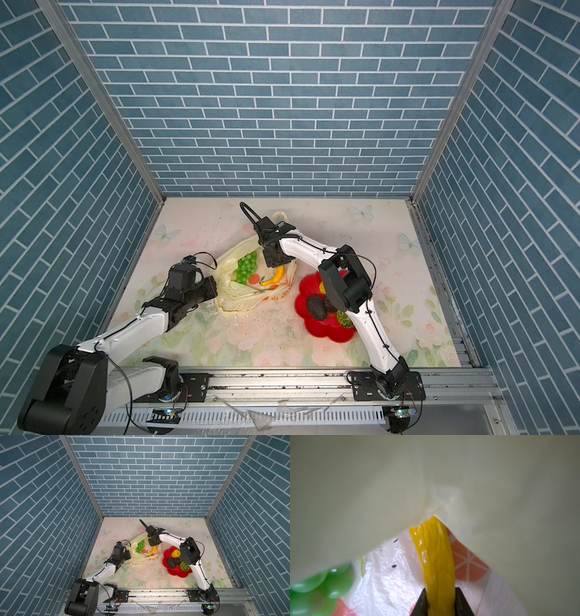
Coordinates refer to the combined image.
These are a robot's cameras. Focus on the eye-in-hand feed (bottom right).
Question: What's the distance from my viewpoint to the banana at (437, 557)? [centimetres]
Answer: about 8.1 centimetres

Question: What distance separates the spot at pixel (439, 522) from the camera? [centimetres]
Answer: about 8.8 centimetres

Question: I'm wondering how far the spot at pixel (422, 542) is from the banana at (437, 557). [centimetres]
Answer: about 1.6 centimetres

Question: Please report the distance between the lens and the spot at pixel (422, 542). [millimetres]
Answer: about 84 millimetres

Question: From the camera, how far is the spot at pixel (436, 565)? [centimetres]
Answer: about 7.9 centimetres

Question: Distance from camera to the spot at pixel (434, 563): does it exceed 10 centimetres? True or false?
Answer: false

